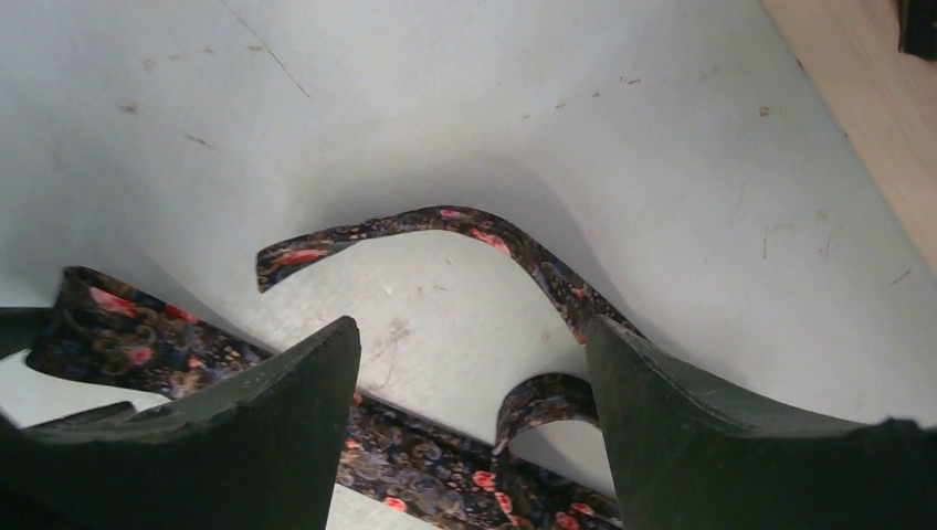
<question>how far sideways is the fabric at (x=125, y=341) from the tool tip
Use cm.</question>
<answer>Left: 15.5 centimetres.</answer>
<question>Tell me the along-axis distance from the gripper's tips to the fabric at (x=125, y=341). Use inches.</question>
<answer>1.0 inches.</answer>
